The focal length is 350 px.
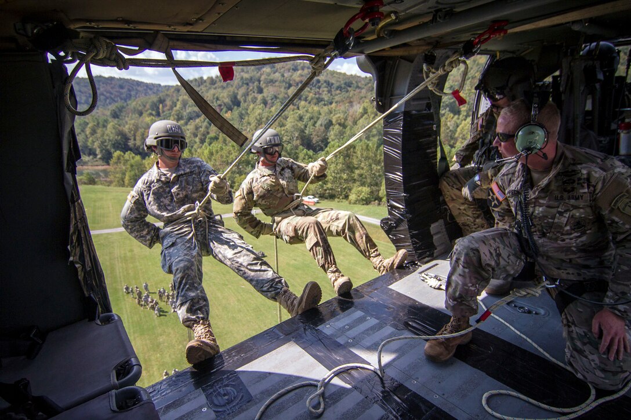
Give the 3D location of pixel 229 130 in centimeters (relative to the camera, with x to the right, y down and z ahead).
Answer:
(-58, -54, 240)

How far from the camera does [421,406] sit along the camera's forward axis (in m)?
1.71

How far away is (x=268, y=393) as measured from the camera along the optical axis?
185cm

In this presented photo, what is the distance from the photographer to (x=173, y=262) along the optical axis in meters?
2.73

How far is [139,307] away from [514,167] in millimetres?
22396

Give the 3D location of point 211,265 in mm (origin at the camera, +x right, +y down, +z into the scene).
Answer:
(-7610, 4070, 25672)

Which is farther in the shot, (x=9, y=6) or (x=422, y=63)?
(x=422, y=63)

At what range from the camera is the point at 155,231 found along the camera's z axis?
317 cm

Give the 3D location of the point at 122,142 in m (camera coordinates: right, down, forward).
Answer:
(-18.81, -6.56, 34.25)

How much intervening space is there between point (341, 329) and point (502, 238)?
116cm

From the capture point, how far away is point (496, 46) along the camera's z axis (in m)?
3.72

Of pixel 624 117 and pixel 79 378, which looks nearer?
pixel 79 378

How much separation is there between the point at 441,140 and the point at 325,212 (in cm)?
145

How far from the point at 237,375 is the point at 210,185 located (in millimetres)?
1500

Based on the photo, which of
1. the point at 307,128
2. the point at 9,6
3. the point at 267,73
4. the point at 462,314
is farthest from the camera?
the point at 267,73

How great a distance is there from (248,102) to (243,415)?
3882 centimetres

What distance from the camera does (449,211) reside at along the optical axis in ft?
12.4

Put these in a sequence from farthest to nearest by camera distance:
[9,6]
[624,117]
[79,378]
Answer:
[624,117], [79,378], [9,6]

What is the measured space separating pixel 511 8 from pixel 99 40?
2133 millimetres

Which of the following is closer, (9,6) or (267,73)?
(9,6)

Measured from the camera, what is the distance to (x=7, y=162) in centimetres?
166

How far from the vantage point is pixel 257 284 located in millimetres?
2758

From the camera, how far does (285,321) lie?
2510 millimetres
